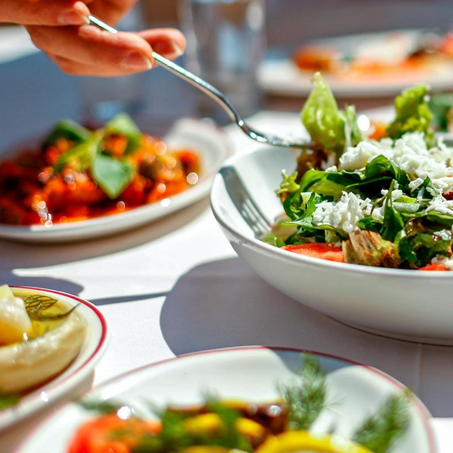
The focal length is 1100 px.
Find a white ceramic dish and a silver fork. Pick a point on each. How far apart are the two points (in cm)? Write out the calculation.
White ceramic dish: pixel (444, 292), depth: about 50.8 cm
Silver fork: pixel (213, 96), depth: about 66.3 cm
Offset across the image: about 16.6 cm
Depth offset = 66.3 - 50.8 = 15.5 cm
Distance = sqrt(offset across the image^2 + depth offset^2) = sqrt(16.6^2 + 15.5^2) = 22.7 cm
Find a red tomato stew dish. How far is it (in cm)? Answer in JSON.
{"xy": [86, 175], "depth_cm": 71.1}
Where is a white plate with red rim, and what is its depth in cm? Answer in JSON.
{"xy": [388, 85], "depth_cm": 92.3}
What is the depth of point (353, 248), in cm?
54.3
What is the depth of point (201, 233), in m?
0.693
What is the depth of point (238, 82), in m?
0.902
